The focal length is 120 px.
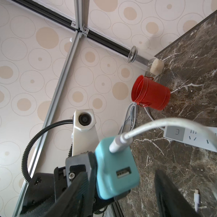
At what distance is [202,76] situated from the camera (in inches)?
12.17

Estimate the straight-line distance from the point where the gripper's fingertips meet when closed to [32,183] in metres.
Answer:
0.194

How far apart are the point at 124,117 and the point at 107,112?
0.350 ft

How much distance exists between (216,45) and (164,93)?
18.3cm

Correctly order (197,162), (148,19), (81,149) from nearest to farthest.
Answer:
1. (81,149)
2. (197,162)
3. (148,19)

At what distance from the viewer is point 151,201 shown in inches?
14.58

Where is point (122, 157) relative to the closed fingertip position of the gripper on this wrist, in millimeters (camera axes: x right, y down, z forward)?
(0, -13, 3)

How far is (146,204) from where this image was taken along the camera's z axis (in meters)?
0.387

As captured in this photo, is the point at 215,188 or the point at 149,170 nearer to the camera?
the point at 215,188

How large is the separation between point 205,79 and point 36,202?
17.14 inches

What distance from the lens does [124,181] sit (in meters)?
0.089

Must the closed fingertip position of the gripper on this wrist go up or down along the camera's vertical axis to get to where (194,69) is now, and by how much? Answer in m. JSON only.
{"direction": "up", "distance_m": 0.161}

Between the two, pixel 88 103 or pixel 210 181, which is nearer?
pixel 210 181

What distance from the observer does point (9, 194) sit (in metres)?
0.623

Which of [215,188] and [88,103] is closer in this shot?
[215,188]

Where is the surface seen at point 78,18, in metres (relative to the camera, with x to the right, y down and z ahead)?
(-0.139, -0.395, 0.588)

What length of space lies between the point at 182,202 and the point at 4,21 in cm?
88.6

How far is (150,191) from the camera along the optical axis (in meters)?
0.386

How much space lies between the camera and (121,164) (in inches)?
3.74

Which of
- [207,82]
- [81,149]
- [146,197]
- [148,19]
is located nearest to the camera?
[81,149]

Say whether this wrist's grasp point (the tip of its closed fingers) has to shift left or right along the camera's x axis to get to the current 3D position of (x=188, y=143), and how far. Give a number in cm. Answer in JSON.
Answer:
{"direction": "right", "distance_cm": 17.5}

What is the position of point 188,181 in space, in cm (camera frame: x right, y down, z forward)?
(19.0, 16.1, 27.0)

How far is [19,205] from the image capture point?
61.8 cm

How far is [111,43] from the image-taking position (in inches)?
27.64

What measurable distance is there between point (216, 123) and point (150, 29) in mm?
473

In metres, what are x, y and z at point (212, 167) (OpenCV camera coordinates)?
(0.214, 0.113, 0.227)

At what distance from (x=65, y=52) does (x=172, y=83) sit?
0.565m
